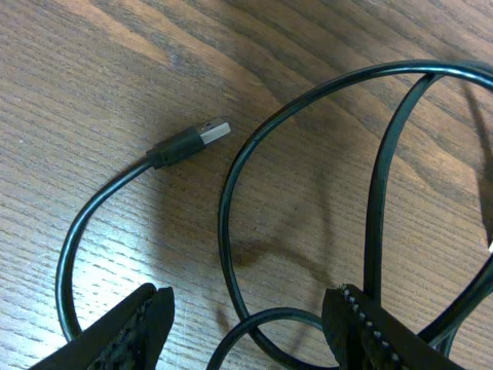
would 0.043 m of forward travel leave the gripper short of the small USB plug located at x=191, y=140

yes

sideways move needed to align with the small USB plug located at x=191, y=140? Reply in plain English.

The sideways correction needed to align the end effector with the small USB plug located at x=191, y=140 is 0.024 m left.

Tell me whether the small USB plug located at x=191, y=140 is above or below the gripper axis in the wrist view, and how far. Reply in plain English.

In the eye-in-hand camera, the up/down gap between the gripper's aim and the small USB plug located at x=191, y=140 is 0.027 m up.

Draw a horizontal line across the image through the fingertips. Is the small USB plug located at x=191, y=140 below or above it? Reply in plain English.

The small USB plug located at x=191, y=140 appears above the fingertips in the image.

